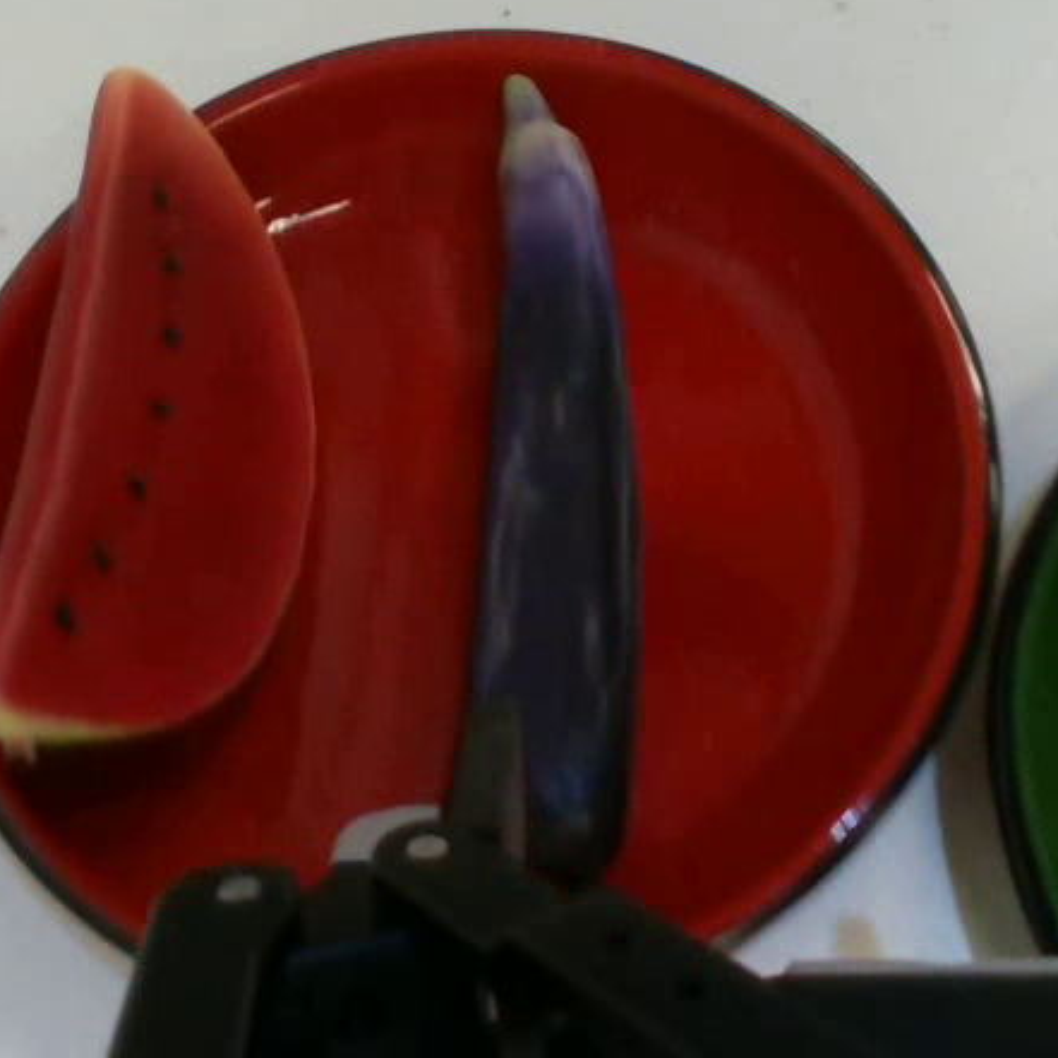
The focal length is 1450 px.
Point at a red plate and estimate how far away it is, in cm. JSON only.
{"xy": [812, 435], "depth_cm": 35.6}
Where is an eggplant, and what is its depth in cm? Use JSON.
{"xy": [557, 483], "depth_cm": 31.9}
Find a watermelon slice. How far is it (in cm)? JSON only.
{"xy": [147, 421], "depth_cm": 30.8}
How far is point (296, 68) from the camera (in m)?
0.376
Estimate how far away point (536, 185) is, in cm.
35.3
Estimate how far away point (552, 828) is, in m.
0.290
